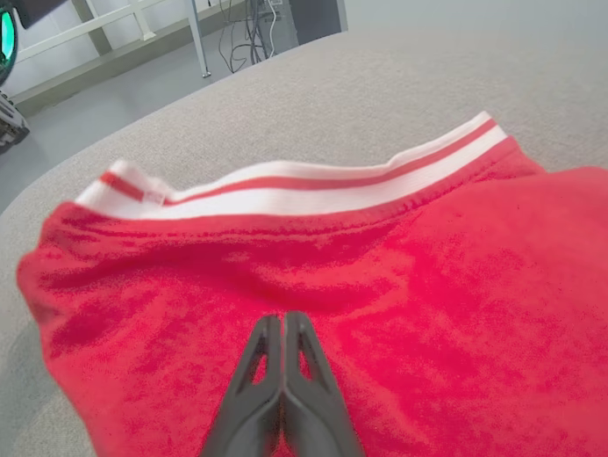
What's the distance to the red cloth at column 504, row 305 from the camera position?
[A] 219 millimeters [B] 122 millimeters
[B] 122 millimeters

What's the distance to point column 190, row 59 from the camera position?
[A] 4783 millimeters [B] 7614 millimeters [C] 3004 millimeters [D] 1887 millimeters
[D] 1887 millimeters

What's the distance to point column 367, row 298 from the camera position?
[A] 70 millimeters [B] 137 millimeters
[B] 137 millimeters

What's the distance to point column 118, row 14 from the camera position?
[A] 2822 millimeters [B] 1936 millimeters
[B] 1936 millimeters

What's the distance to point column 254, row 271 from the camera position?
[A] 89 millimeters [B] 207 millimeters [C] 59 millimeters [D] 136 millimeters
[D] 136 millimeters

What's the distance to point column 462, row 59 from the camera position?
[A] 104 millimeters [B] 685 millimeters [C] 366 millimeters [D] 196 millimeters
[C] 366 millimeters

